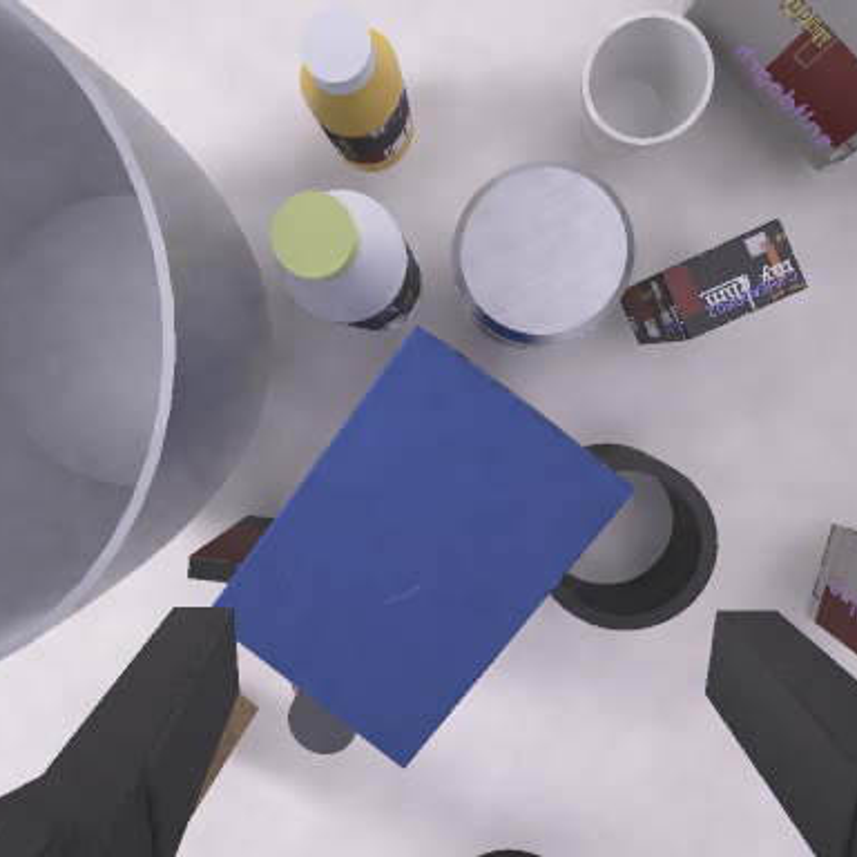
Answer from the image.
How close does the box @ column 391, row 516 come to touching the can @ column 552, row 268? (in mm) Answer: 15
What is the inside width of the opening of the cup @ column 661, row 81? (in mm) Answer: 54
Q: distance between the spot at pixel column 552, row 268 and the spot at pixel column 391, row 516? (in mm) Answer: 150
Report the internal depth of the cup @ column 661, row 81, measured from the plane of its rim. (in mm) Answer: 46
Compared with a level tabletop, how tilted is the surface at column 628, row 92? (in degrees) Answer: 0
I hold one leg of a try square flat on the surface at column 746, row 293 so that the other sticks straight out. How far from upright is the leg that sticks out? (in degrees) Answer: 0
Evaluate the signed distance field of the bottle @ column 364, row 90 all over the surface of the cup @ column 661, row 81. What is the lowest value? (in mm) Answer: 85
